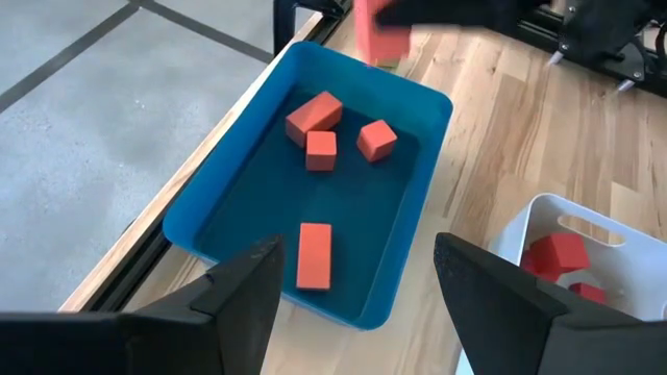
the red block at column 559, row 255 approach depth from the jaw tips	6 inches.
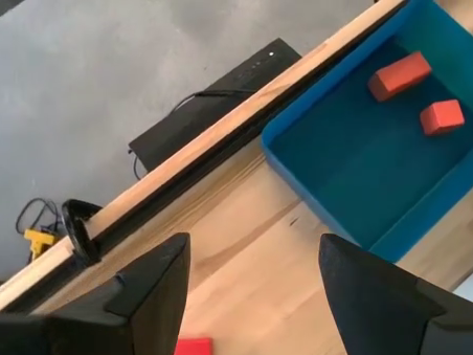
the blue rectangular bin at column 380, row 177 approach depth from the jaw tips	11 inches.
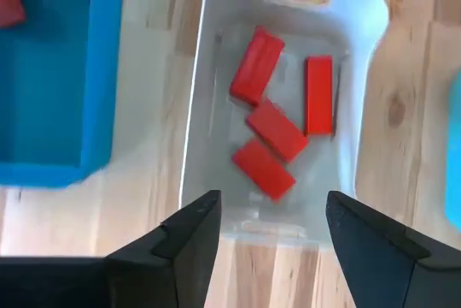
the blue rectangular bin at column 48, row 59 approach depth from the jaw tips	7 inches.
